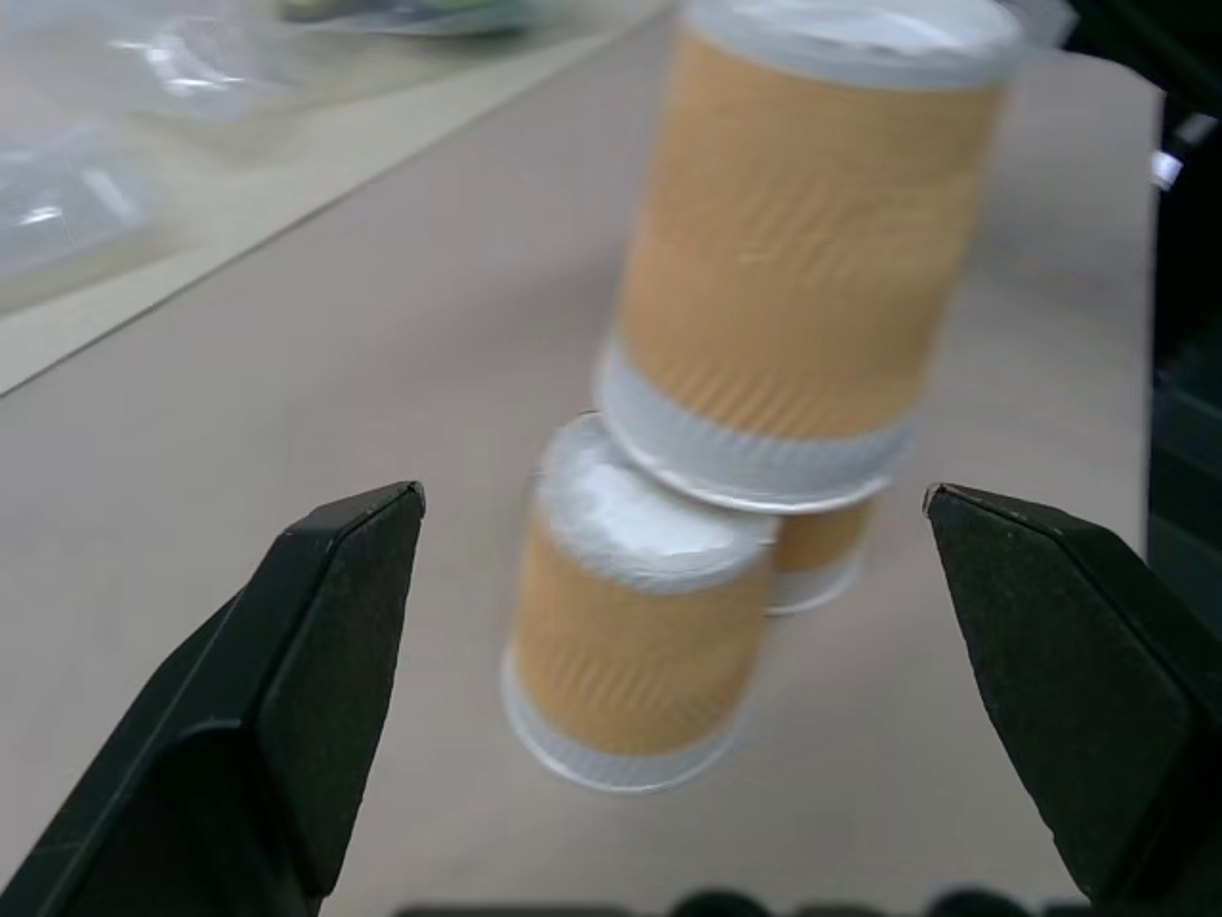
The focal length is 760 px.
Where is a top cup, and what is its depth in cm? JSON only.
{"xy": [812, 249], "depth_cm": 12.6}
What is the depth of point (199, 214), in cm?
36.2
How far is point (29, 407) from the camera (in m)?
0.269
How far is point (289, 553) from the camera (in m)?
0.074
